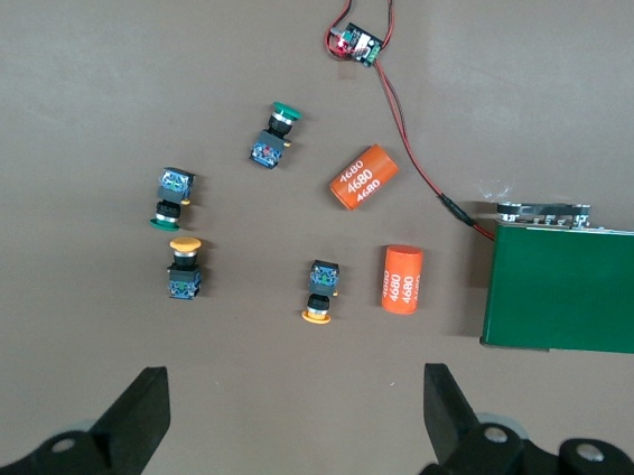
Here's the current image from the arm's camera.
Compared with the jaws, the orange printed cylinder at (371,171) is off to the right.
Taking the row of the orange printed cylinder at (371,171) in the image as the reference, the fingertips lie below it.
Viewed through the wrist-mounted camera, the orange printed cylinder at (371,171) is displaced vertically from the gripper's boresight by 77 millimeters up.
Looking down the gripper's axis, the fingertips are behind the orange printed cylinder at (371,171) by 369 millimeters.
